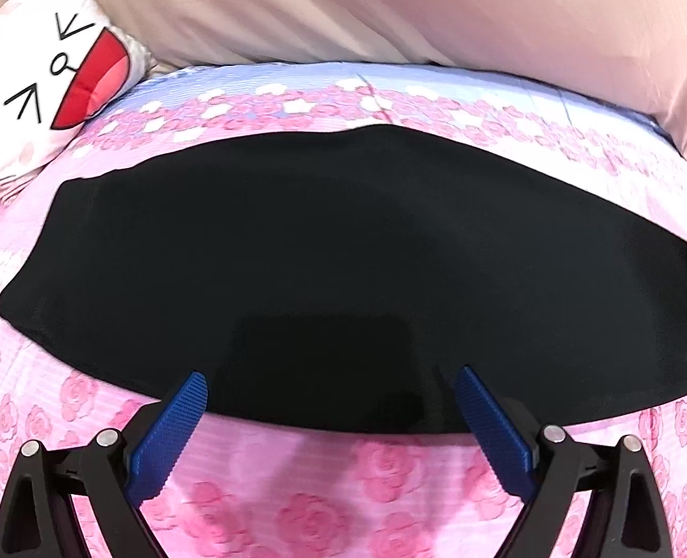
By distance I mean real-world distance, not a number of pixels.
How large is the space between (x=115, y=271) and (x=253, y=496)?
0.168 meters

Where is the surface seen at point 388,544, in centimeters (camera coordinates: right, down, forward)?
(2.3, 12.6, 11.1)

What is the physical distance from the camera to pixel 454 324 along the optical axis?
165 mm

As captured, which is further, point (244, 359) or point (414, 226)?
point (414, 226)

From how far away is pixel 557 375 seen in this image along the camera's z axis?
146 millimetres

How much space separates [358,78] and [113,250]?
0.370 m

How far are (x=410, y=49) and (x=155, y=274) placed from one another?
1.443 feet

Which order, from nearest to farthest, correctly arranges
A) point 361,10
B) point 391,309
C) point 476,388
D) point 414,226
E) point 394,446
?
1. point 476,388
2. point 394,446
3. point 391,309
4. point 414,226
5. point 361,10

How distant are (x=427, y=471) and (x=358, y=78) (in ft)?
1.454

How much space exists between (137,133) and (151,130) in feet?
0.078

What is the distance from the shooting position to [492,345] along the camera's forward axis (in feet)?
0.518

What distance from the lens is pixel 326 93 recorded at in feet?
1.150

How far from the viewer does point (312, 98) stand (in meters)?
0.343

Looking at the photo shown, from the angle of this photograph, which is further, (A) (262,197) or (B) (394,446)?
(A) (262,197)

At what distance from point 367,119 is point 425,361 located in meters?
0.262

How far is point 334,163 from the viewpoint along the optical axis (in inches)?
8.68

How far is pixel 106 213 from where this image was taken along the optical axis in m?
0.200

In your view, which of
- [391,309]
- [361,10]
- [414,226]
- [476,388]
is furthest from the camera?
[361,10]

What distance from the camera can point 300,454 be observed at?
138 mm

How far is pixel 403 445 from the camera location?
141mm

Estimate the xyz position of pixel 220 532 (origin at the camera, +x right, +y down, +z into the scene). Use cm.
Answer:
(-5.9, 12.6, 11.2)

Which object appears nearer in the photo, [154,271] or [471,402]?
[471,402]

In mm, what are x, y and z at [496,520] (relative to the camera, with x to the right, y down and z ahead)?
(79, 122, 113)
